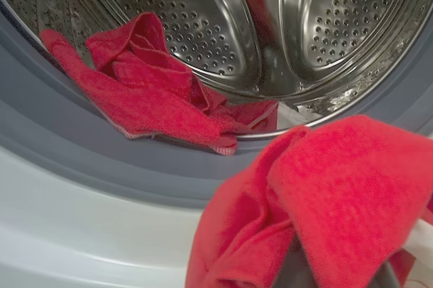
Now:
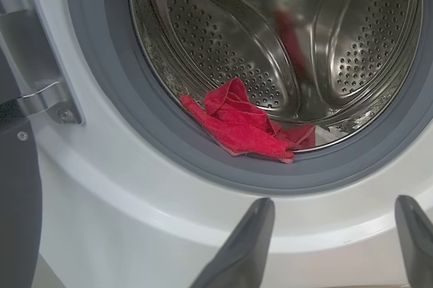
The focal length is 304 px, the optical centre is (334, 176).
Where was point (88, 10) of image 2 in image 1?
out of view
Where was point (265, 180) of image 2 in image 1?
[179, 184]
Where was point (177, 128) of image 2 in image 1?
[11, 83]
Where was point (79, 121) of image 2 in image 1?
out of view
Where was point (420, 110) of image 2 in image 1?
out of view
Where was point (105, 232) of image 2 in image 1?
out of view
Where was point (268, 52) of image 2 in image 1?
out of view
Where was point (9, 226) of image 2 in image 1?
out of view
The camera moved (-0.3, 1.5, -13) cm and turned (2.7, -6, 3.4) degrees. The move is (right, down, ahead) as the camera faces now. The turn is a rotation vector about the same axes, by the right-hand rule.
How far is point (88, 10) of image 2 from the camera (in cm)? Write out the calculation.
Same point in image 1: out of view, so can't triangulate
Depth by eye ≈ 22.0 cm
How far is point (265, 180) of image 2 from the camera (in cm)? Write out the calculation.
Same point in image 1: (179, 184)
Lens distortion: small
Corrected for the turn = (179, 184) rotated by (-2.7, 6, -3.4) degrees = (218, 206)
Parallax in x = 218 - 265 = -47 px
Pixels from centre = 218 - 334 = -116 px
Depth = (focal length * move right - pixels from centre * move ahead) / parallax = (304 * (-0.3) - (-116) * (-13)) / (-47) = (-91.2 - 1508) / (-47) = -1599.2 / (-47) = 34.0 cm
